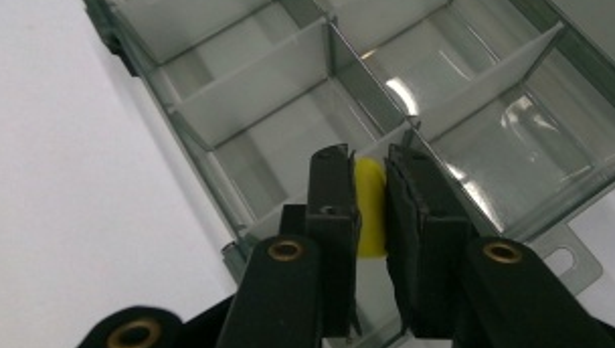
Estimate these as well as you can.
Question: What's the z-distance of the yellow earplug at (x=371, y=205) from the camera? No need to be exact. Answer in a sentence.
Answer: The yellow earplug at (x=371, y=205) is at a depth of 88mm.

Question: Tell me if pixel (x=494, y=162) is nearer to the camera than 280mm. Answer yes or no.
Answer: yes

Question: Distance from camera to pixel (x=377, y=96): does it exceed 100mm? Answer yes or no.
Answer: yes

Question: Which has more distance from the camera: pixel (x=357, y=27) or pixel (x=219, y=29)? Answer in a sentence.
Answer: Given pixel (x=219, y=29) and pixel (x=357, y=27), the farther one from the lens is pixel (x=219, y=29).

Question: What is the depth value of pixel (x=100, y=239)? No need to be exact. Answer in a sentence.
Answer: The camera's distance to pixel (x=100, y=239) comes out to 181mm.

